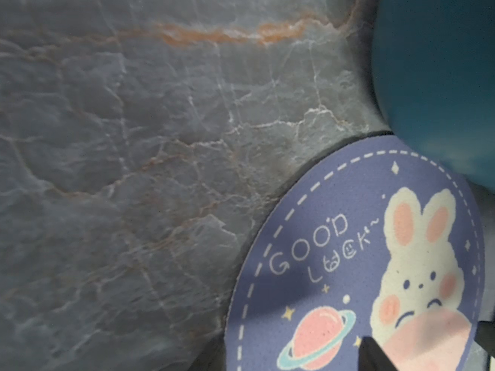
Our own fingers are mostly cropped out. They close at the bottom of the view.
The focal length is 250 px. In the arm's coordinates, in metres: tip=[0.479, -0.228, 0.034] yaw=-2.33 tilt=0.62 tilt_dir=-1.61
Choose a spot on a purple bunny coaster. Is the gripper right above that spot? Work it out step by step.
Purple bunny coaster: at (344, 261)
Spot straight below the gripper: (273, 339)
Error right in the picture ~ 0.035 m
Error up in the picture ~ 0.027 m
Picture right, in the arm's axes = (cos(yaw), sin(yaw)) = (cos(-2.33), sin(-2.33)) = (-0.688, -0.725)
Picture up, in the arm's axes = (-sin(yaw), cos(yaw)) = (0.725, -0.688)
Move = error right * picture right + error up * picture up = 0.035 * (-0.688, -0.725) + 0.027 * (0.725, -0.688) = (-0.005, -0.044) m
Goal = tip + move = (0.479, -0.228) + (-0.005, -0.044) = (0.474, -0.272) m
Length of the move = sqrt((-0.005)**2 + (-0.044)**2) = 0.044 m
Lined up (within 0.02 m)? 0.044 >= 0.02, so no
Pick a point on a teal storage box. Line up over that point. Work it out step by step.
Teal storage box: at (468, 85)
Spot straight below the gripper: (273, 339)
Error right in the picture ~ 0.037 m
Error up in the picture ~ 0.085 m
Picture right, in the arm's axes = (cos(yaw), sin(yaw)) = (cos(-2.33), sin(-2.33)) = (-0.688, -0.725)
Picture up, in the arm's axes = (-sin(yaw), cos(yaw)) = (0.725, -0.688)
Move = error right * picture right + error up * picture up = 0.037 * (-0.688, -0.725) + 0.085 * (0.725, -0.688) = (0.036, -0.085) m
Goal = tip + move = (0.479, -0.228) + (0.036, -0.085) = (0.515, -0.313) m
Length of the move = sqrt(0.036**2 + (-0.085)**2) = 0.092 m
Lined up before moving (within 0.02 m)? 0.092 >= 0.02, so no
